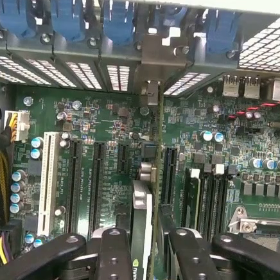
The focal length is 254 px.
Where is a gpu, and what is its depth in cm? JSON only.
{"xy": [142, 221], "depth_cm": 14.4}
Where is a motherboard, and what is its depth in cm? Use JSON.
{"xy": [94, 171], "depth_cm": 21.8}
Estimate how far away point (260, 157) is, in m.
0.224
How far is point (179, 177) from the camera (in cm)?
22.3
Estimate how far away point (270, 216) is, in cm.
22.6
